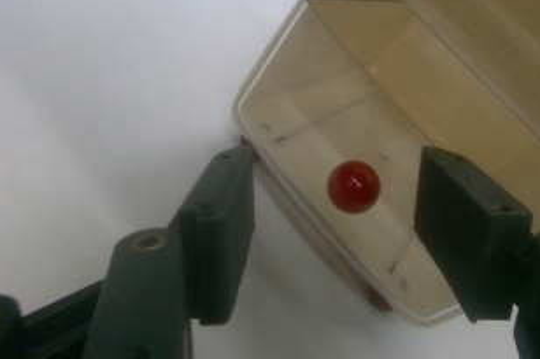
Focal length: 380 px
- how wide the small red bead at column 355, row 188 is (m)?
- approx. 0.016 meters
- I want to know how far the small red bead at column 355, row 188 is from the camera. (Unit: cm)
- approx. 12.1 centimeters
